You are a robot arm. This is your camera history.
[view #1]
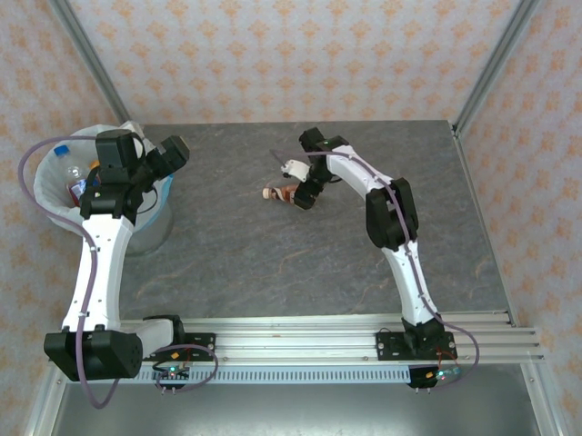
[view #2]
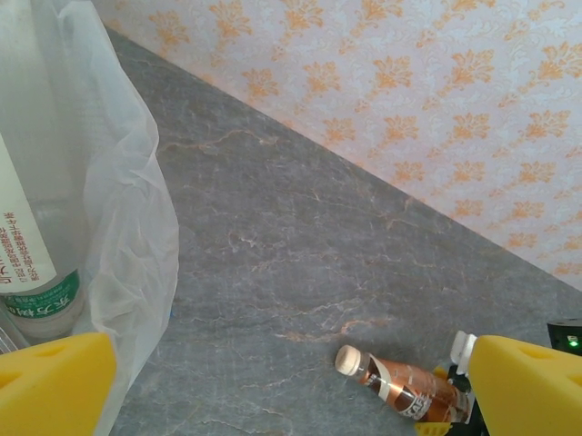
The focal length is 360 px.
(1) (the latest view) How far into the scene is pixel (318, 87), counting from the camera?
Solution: The camera is 51.4 cm from pixel (318, 87).
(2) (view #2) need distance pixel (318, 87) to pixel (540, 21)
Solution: 26.5 cm or so.
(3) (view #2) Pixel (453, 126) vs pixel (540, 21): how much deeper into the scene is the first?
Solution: Pixel (453, 126) is farther by 13.0 cm.
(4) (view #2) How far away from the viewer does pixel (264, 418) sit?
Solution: I'd estimate 37.4 cm.
